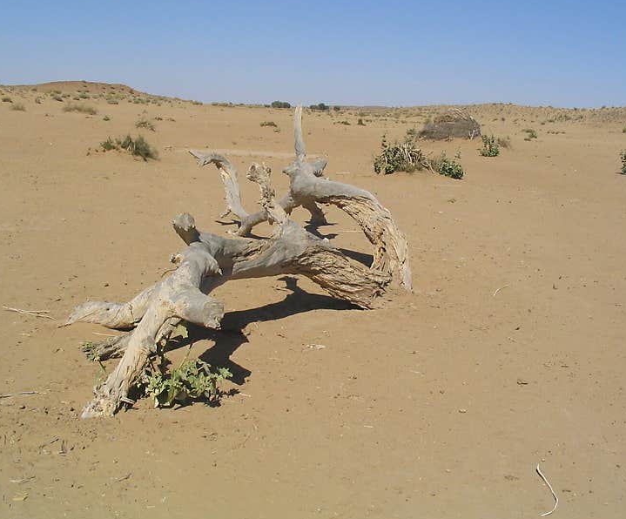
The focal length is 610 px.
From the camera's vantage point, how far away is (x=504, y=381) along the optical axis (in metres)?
4.53

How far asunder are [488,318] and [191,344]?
9.18ft

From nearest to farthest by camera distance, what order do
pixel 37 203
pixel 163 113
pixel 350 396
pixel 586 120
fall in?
pixel 350 396 < pixel 37 203 < pixel 163 113 < pixel 586 120

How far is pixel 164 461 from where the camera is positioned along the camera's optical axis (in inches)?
131

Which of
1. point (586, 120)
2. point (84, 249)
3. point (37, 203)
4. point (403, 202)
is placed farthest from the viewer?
point (586, 120)

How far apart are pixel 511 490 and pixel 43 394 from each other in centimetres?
294

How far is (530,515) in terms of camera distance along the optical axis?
3084mm

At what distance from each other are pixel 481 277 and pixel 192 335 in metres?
3.40

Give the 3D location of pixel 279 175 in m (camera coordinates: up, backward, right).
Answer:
(1.78, -13.06, -0.72)

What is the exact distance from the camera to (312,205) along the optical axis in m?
7.82

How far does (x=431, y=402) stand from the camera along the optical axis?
4.19 m

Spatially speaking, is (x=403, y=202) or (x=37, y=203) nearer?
(x=37, y=203)

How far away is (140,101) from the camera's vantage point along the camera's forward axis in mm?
37198

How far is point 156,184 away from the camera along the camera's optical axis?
11006 mm

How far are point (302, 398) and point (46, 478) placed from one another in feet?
5.51

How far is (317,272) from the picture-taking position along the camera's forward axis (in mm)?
5577

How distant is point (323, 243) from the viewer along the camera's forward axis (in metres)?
5.55

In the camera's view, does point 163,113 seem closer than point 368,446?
No

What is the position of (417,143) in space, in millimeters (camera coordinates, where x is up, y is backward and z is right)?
(3639, -19202, 3278)

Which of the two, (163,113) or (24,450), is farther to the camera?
(163,113)

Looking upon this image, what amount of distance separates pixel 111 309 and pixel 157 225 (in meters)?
3.57

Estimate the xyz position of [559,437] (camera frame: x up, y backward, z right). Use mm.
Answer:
(-1136, -3839, 1573)

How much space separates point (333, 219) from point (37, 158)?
6512 mm
